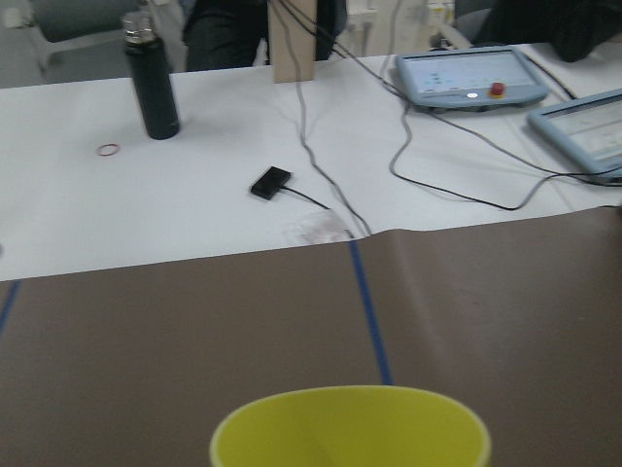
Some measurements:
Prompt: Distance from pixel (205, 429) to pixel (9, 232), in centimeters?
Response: It comes to 53.2 cm.

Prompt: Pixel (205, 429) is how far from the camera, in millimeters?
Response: Estimated at 416 mm.

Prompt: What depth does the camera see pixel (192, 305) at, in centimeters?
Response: 50.7 cm from the camera.

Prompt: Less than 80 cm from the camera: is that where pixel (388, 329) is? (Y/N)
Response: Y

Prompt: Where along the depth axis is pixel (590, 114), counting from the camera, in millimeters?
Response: Estimated at 892 mm.

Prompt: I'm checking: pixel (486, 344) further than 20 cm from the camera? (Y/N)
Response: Y

